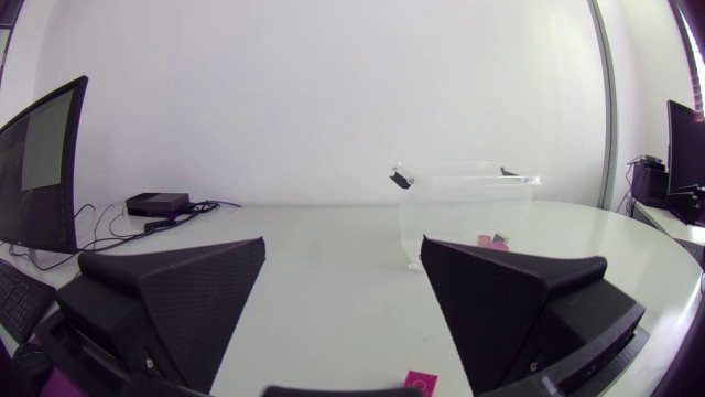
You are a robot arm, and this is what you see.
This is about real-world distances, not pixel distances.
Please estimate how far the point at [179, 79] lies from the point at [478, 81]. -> 107.3 centimeters
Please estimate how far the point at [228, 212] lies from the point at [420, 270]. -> 60.4 centimeters
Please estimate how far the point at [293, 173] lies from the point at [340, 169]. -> 15.4 centimeters
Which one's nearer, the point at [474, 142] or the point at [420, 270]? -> the point at [420, 270]
